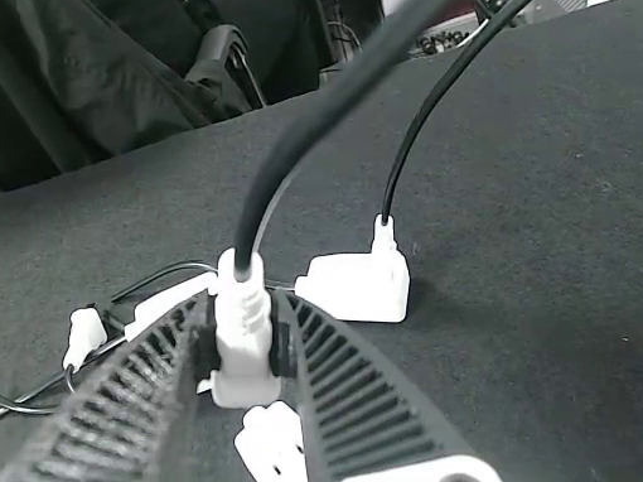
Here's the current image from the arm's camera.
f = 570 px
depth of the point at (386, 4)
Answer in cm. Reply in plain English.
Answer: Estimated at 152.2 cm.
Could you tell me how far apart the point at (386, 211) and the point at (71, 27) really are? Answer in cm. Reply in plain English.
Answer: About 29.8 cm.
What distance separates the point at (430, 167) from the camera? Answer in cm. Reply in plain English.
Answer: The camera is 33.7 cm from the point at (430, 167).
